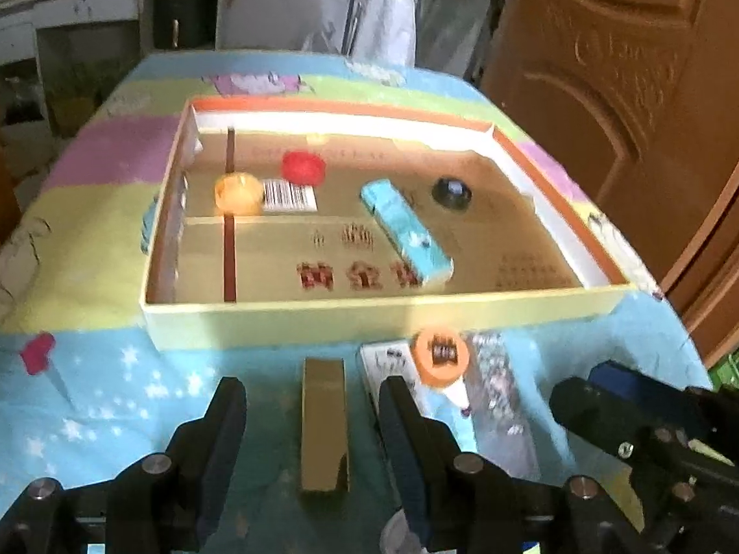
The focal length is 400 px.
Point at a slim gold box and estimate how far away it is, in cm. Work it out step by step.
Location: (324, 428)
Opposite edges: (301, 425), (347, 425)
Span in the image = 347 − 301 = 46 px
Real span ≈ 1.8 cm
Depth = focal length × real span ÷ span in the image = 400 × 1.8 ÷ 46 = 15.7 cm
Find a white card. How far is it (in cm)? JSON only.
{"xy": [385, 359], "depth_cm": 18.0}
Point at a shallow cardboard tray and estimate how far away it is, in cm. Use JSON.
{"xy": [385, 313], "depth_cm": 17.8}
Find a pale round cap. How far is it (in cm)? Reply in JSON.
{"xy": [411, 551], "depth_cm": 12.5}
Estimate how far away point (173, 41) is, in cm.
138.9
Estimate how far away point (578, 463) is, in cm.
15.7
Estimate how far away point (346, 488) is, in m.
0.145
